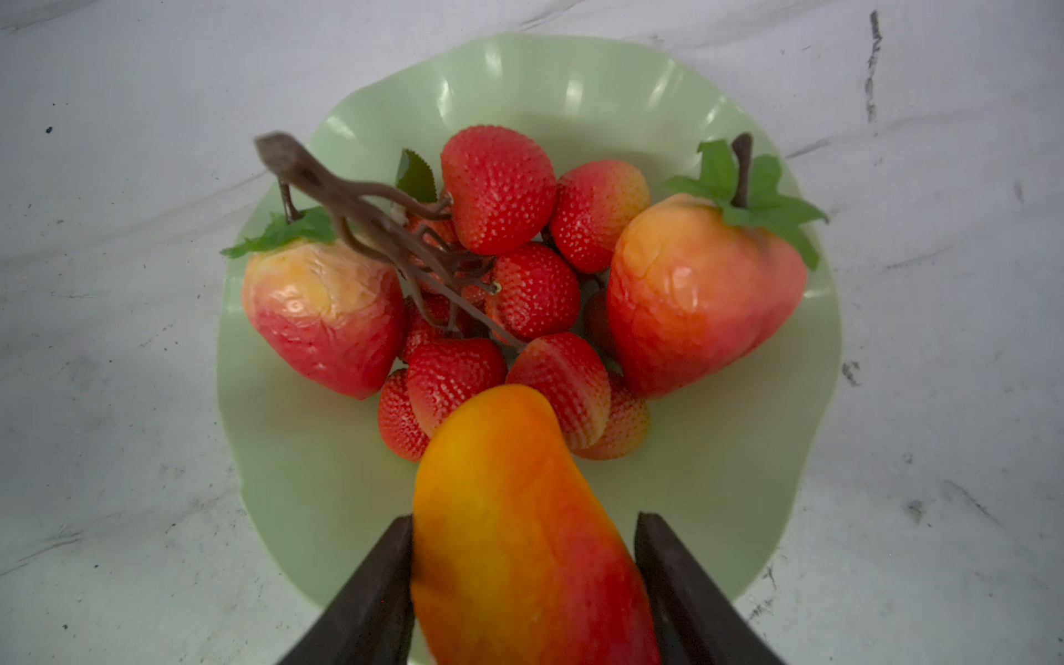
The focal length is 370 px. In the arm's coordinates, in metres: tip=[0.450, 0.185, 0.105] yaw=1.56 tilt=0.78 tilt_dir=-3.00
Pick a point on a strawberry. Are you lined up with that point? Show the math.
Strawberry: at (500, 183)
Where the gripper would land if lowered straight down: (521, 535)
Error right in the picture ≈ -0.006 m
Error up in the picture ≈ 0.093 m
Picture right, in the arm's axes = (cos(yaw), sin(yaw)) = (cos(1.56), sin(1.56)) = (0.011, 1.000)
Picture up, in the arm's axes = (-sin(yaw), cos(yaw)) = (-1.000, 0.011)
Move = error right × picture right + error up × picture up = -0.006 × (0.011, 1.000) + 0.093 × (-1.000, 0.011) = (-0.093, -0.005) m
New position = tip + move = (0.450, 0.185) + (-0.093, -0.005) = (0.357, 0.180) m
Length of the move = √((-0.093)² + (-0.005)²) = 0.093 m
Lined up (within 0.02 m)? 0.093 ≥ 0.02, so no
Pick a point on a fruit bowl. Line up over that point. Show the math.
Fruit bowl: at (600, 98)
Where the gripper would land if lowered straight down: (521, 535)
Error right in the picture ≈ 0.030 m
Error up in the picture ≈ 0.157 m
Picture right, in the arm's axes = (cos(yaw), sin(yaw)) = (cos(1.56), sin(1.56)) = (0.011, 1.000)
Picture up, in the arm's axes = (-sin(yaw), cos(yaw)) = (-1.000, 0.011)
Move = error right × picture right + error up × picture up = 0.030 × (0.011, 1.000) + 0.157 × (-1.000, 0.011) = (-0.157, 0.032) m
New position = tip + move = (0.450, 0.185) + (-0.157, 0.032) = (0.293, 0.217) m
Length of the move = √((-0.157)² + 0.032²) = 0.160 m
Lined up already (within 0.02 m)? 0.160 ≥ 0.02, so no
